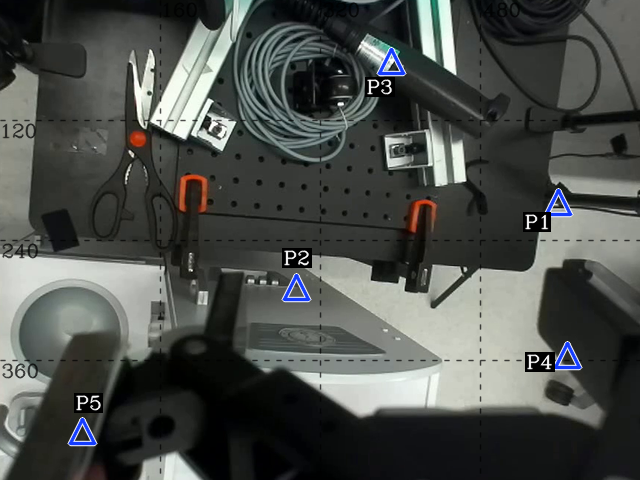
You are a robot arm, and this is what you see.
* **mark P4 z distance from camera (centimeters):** 14.9
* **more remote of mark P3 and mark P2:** mark P2
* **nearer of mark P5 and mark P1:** mark P5
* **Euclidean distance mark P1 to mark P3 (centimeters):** 41.9
